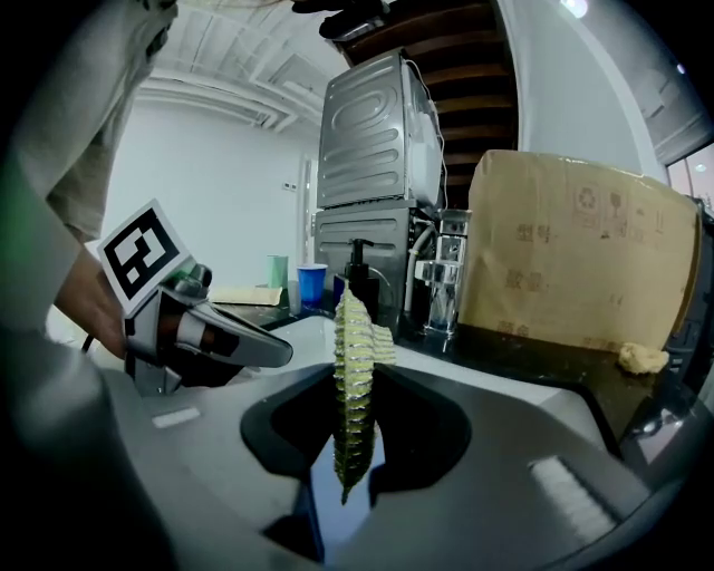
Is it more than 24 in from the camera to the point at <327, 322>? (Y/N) N
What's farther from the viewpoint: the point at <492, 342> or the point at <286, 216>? the point at <286, 216>
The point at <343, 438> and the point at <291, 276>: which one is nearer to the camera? the point at <343, 438>
